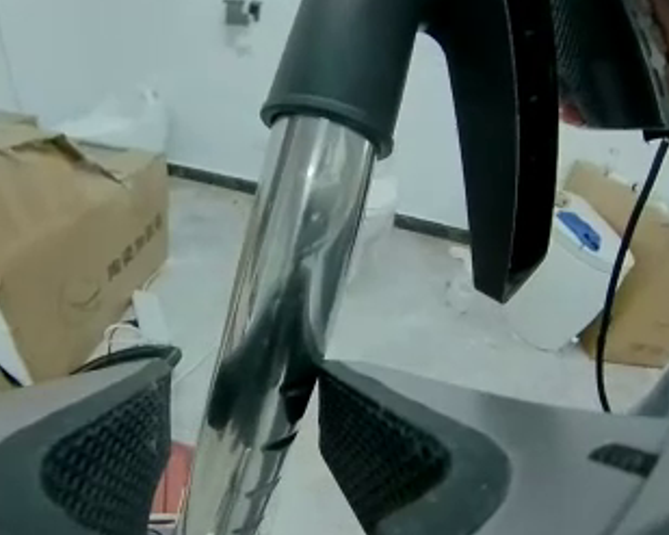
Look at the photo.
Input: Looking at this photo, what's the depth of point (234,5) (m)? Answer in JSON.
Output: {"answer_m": 1.233}
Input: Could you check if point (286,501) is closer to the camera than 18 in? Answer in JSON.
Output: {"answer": false}
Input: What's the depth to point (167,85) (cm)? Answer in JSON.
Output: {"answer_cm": 149.9}
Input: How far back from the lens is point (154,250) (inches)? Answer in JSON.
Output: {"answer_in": 42.6}
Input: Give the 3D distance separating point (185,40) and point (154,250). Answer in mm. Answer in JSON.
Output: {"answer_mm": 1216}
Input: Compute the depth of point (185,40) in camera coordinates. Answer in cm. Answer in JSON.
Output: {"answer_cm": 135.7}
